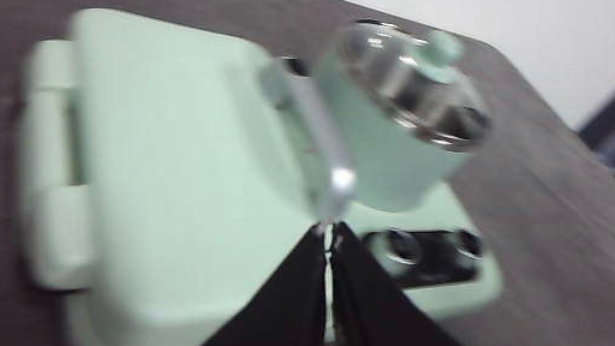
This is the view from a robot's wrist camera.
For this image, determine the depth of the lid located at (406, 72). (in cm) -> 44.8 centimetres
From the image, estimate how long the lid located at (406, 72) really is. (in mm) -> 147 millimetres
